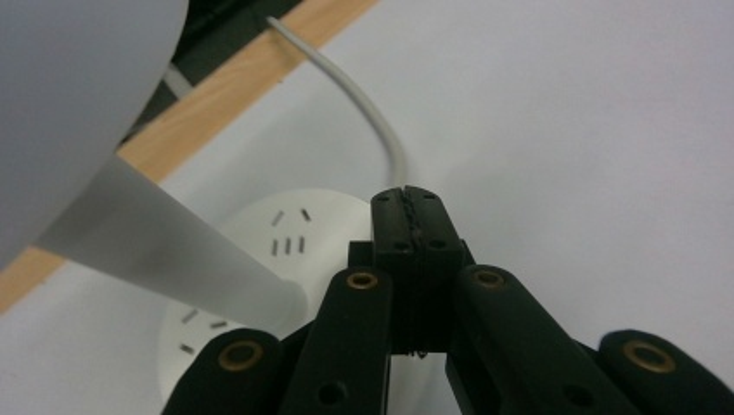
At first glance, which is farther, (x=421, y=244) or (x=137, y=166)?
(x=137, y=166)

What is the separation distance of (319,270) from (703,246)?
15.3 centimetres

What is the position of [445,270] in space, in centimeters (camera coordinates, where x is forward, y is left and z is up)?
(7.9, -1.6, -1.3)

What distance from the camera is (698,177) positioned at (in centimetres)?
16.0

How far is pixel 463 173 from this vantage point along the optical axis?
0.19 m

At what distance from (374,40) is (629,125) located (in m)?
0.16

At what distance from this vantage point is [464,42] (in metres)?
0.23

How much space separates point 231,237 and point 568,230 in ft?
0.50

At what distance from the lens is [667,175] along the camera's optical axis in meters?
0.16

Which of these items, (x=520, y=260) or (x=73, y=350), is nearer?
(x=520, y=260)

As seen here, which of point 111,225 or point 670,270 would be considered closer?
point 111,225

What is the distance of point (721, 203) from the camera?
153 mm

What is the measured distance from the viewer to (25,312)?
0.23 m

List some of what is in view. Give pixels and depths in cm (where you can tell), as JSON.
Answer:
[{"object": "slanted stem", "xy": [172, 251], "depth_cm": 8.9}, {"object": "white cable", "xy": [364, 104]}]

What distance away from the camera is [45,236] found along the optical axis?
2.67 inches

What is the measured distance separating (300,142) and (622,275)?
0.590 ft

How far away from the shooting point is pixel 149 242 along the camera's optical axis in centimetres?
8.3

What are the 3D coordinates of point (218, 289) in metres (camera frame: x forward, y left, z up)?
(0.107, 0.042, -0.023)
